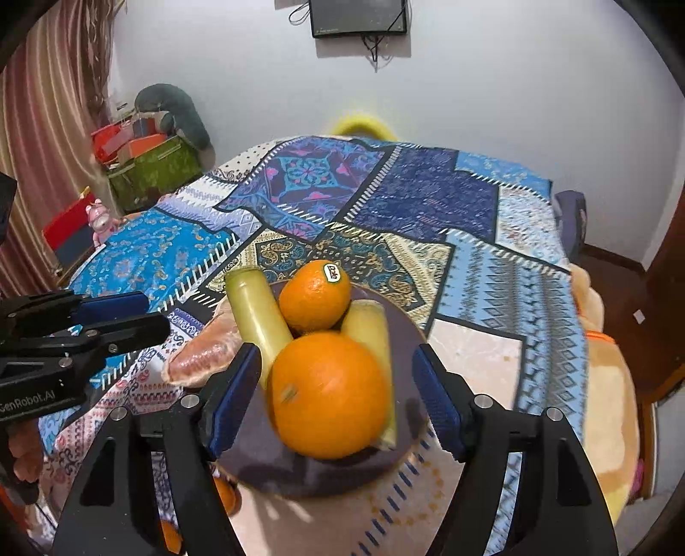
estimated depth of the surface at (213,493) (centimetres) = 4.2
farther object (the surface at (151,131) | the surface at (269,357)) = surface at (151,131)
true distance the surface at (265,116) to the surface at (253,199) (centimetres) = 108.8
the surface at (253,199) depth (from camera) (centimetres) = 35.1
distance from the surface at (418,167) to the surface at (151,131) (centimetres) = 143.9
